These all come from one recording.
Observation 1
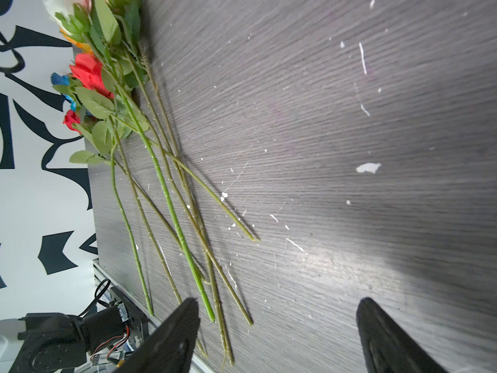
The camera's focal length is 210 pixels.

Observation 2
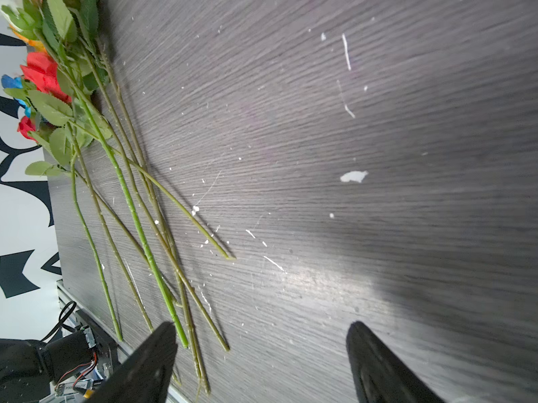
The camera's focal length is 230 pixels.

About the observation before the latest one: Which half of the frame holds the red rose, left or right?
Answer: Left
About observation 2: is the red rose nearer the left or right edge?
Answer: Left
